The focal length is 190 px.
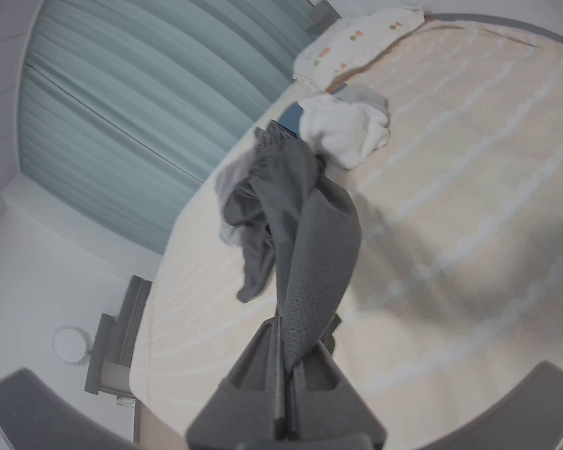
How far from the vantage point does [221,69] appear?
3.423 ft

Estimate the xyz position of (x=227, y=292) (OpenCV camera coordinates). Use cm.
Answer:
(-12.3, 15.4, 40.3)

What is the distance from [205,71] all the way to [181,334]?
1.540 m

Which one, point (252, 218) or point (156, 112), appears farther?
point (156, 112)

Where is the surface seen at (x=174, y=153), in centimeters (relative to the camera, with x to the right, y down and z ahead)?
(-95.3, -63.0, 146.7)

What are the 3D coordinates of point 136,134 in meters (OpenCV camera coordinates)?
(-1.267, -0.783, 1.278)

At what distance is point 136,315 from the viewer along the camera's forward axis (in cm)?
190.7

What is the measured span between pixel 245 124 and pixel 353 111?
1318 millimetres

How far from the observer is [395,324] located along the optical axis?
0.505ft

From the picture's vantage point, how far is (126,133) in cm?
125.0

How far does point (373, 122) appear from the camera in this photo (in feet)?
0.860

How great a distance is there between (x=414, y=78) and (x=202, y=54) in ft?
4.526

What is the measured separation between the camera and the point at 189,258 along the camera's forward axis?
28.78 inches

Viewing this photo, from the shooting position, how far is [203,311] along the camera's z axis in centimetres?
44.2

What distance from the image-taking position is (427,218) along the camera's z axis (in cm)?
17.4

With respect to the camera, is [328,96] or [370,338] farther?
[328,96]

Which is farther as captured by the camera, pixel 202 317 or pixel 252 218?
pixel 202 317

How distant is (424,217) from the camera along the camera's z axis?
0.583ft

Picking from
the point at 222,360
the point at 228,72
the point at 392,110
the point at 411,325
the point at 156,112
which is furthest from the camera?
the point at 156,112

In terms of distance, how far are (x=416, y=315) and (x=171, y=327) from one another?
712 mm

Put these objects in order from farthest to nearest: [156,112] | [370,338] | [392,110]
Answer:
[156,112]
[392,110]
[370,338]

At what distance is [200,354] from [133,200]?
213.8 centimetres

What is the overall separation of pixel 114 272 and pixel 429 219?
3213 mm
